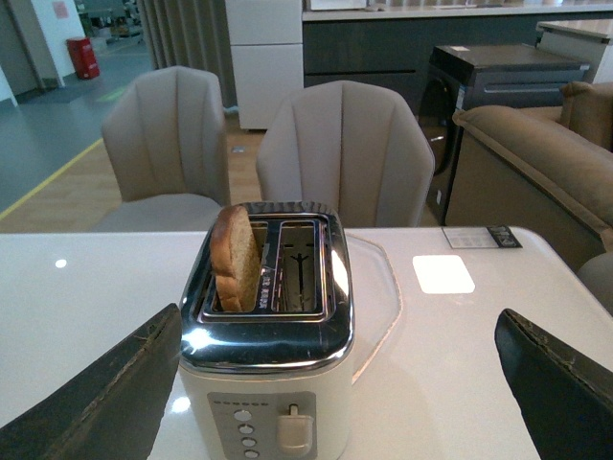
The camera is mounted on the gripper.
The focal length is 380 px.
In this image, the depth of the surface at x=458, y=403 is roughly 448 mm.
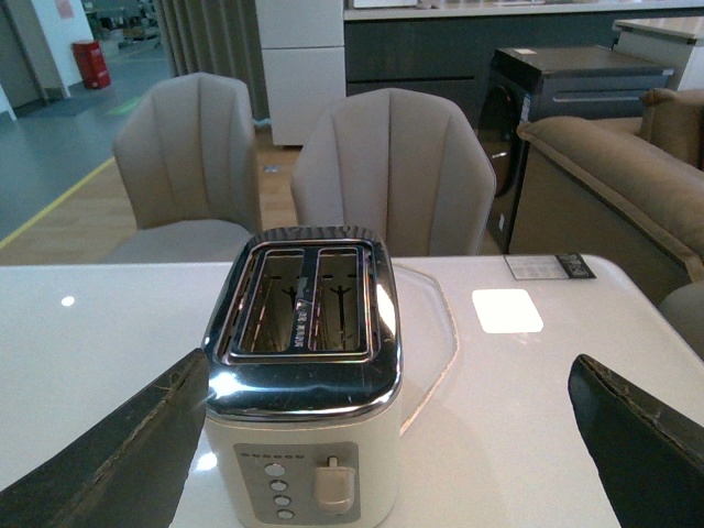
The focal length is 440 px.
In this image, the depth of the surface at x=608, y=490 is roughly 87 mm.
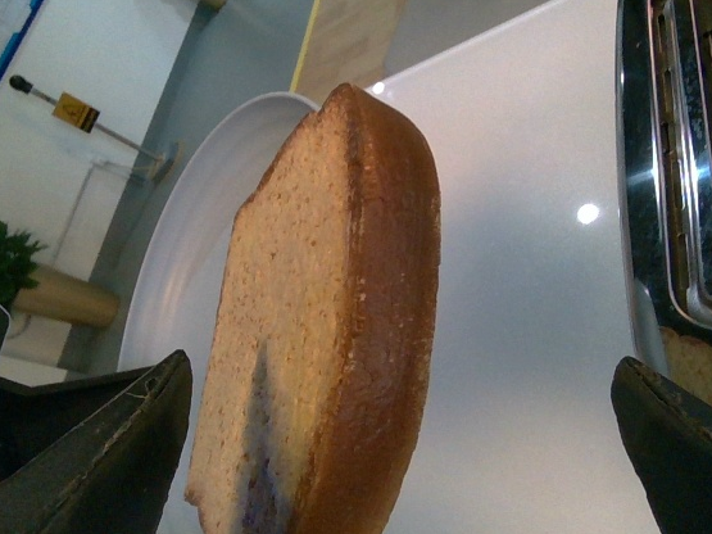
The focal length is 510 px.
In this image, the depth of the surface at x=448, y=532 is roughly 396 mm.
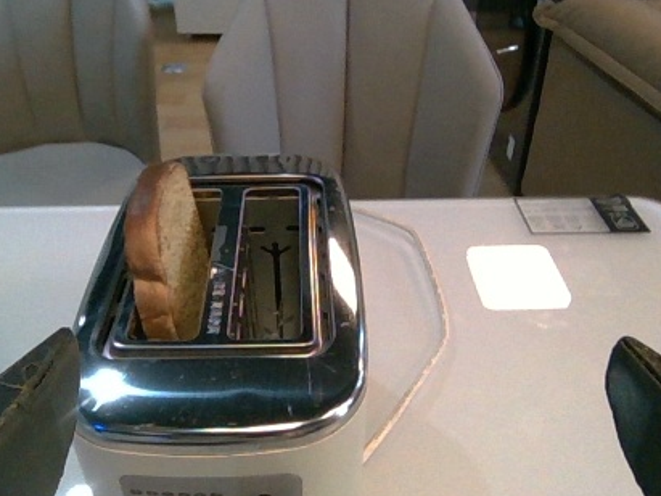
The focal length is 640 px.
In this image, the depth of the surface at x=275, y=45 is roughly 1075 mm.
